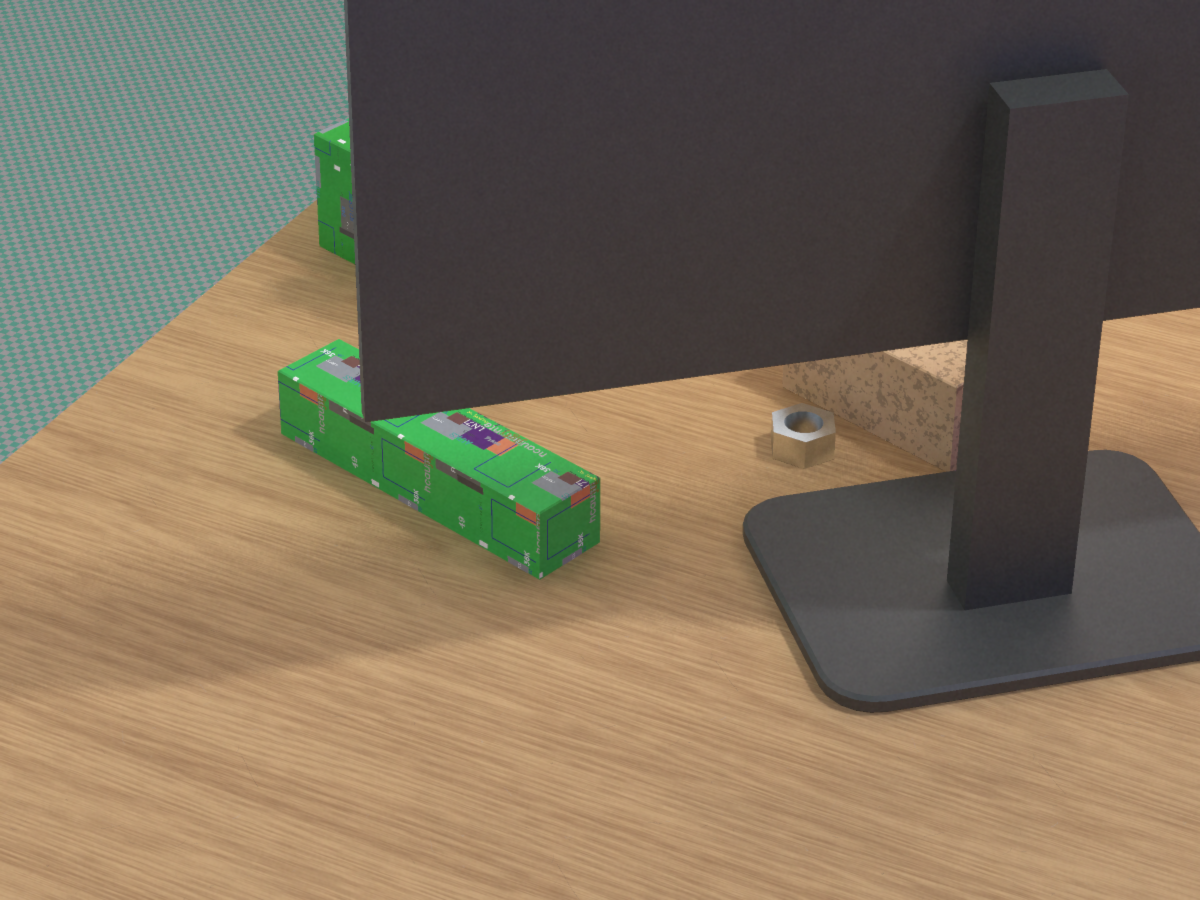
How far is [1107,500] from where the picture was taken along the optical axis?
5.126 feet

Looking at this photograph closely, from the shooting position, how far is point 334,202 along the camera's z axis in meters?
1.758

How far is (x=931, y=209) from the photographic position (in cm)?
138.5

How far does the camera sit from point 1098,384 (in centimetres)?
167.1

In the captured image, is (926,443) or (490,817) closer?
(490,817)

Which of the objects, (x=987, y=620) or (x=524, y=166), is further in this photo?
(x=987, y=620)

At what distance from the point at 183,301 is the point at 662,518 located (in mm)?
1902

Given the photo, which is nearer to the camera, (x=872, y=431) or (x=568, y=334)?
(x=568, y=334)

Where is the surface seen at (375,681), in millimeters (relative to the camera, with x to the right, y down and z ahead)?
(-105, 109, 1453)

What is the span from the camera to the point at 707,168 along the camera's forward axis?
1343mm

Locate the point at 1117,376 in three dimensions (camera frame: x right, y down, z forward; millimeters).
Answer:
(280, -40, 1678)

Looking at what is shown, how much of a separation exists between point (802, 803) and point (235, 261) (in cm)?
217.3

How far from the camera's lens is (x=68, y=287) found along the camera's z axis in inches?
134.45

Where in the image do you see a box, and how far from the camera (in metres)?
(446,465), 1.533 metres

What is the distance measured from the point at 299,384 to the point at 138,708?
228 millimetres

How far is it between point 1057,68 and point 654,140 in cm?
18.4

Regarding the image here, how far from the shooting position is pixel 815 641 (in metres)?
1.464

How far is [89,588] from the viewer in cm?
151.2
